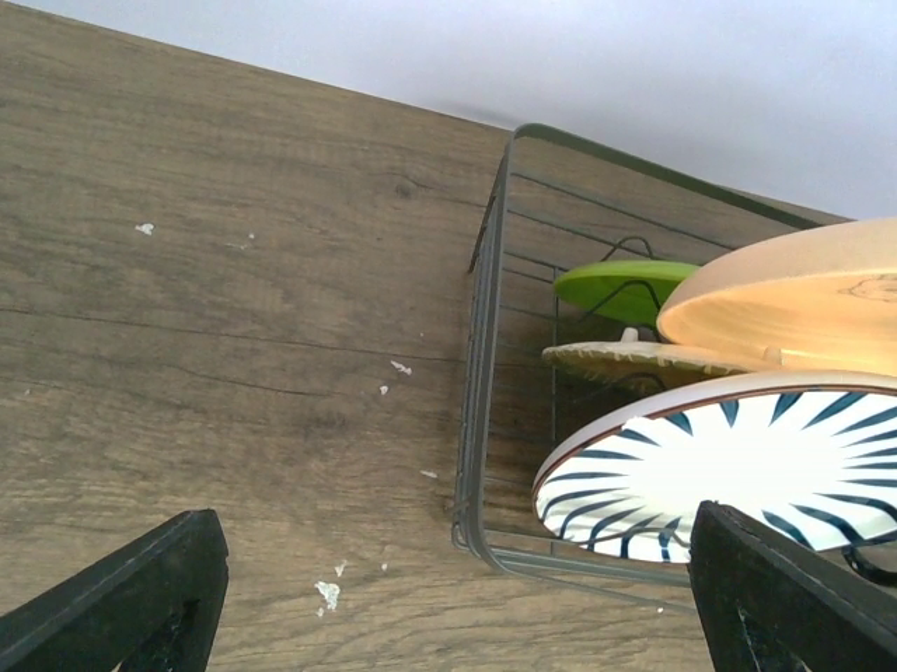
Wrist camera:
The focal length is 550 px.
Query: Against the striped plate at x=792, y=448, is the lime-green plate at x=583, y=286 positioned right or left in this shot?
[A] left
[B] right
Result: A
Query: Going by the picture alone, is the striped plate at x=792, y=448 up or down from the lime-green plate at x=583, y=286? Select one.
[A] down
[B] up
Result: A
